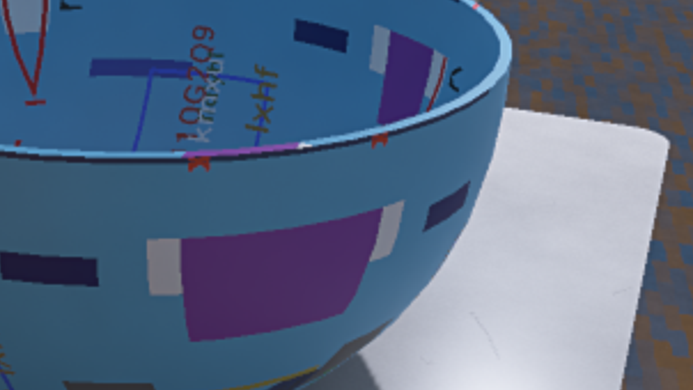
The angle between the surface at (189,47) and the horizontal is 77°.
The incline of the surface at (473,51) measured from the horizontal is 88°.
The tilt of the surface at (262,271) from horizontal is 80°.
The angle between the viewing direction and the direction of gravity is 67°.
